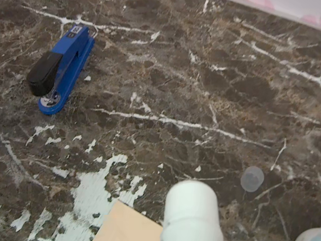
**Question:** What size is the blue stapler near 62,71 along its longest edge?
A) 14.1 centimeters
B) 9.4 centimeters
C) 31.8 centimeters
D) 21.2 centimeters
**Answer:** A

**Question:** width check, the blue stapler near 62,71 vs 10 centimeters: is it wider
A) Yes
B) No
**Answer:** B

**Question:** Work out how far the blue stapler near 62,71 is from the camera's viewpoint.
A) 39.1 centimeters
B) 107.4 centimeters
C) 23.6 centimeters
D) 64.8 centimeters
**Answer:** A

